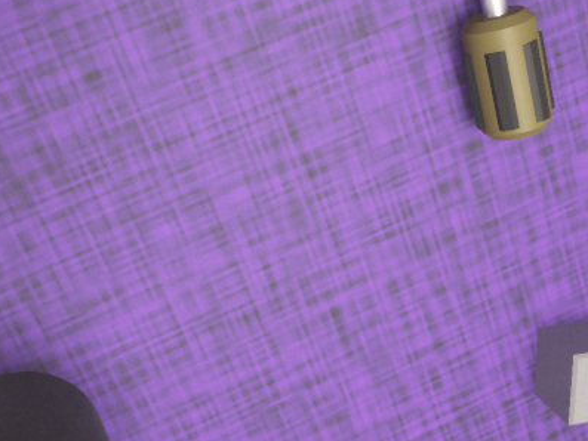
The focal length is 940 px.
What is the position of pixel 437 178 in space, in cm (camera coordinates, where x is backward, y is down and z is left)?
(-34.6, -1.5, -5.3)

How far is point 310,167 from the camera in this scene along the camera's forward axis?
0.332 m

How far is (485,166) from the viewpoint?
0.349 meters

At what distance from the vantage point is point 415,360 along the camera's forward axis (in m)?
0.365

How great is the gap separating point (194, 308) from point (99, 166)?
0.201 feet

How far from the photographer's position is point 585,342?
358mm

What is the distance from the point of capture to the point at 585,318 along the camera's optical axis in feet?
1.246

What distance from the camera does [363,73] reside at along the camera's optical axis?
1.074 feet

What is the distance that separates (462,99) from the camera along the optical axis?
0.340 meters

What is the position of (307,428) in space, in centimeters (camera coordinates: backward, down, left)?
(-36.1, 8.0, -0.5)

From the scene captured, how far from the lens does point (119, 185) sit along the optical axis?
1.040 ft
